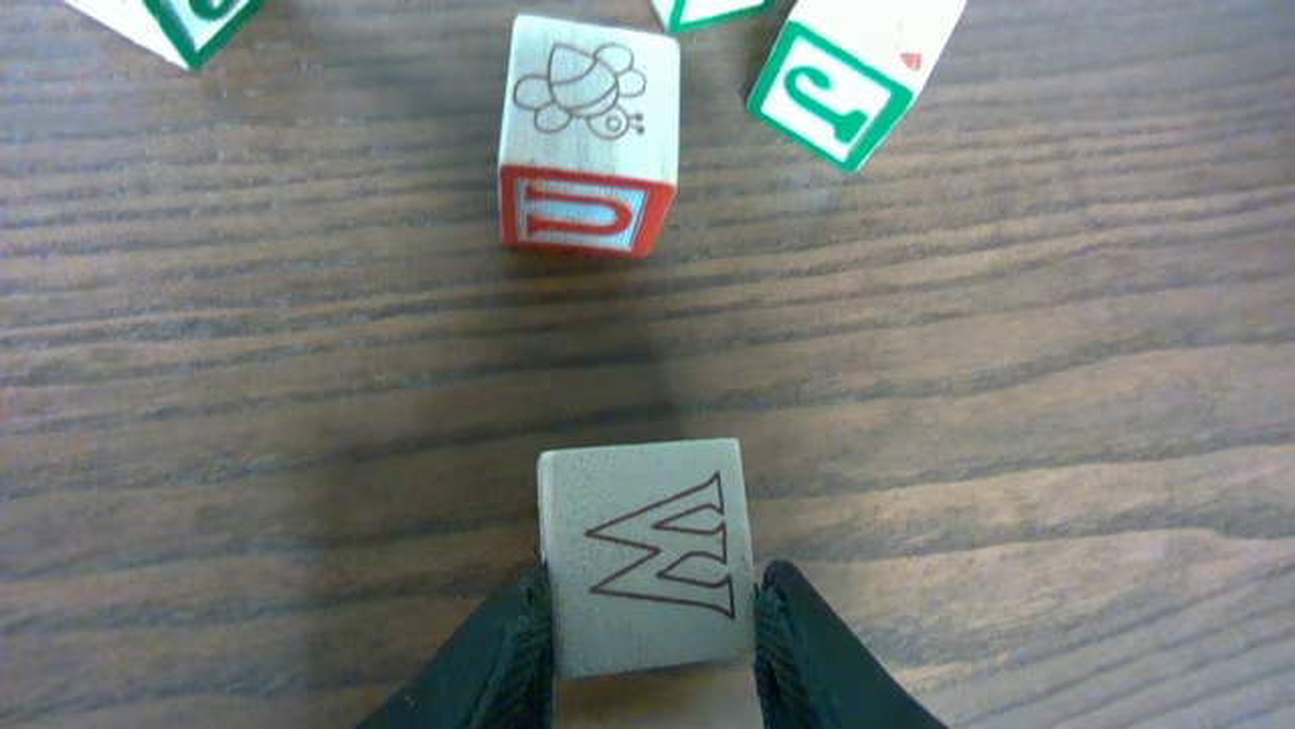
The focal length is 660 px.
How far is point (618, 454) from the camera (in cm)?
9.6
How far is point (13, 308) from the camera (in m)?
0.113
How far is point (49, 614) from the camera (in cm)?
10.3
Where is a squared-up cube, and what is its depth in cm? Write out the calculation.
Pixel: (591, 104)
Edges: (501, 128), (676, 148)
Apparent span = √((676 − 501)² + (148 − 128)²) = 176 px
Physical span ≈ 2.9 cm
Distance = focal length × physical span / apparent span = 660 × 2.9 / 176 = 10.9 cm
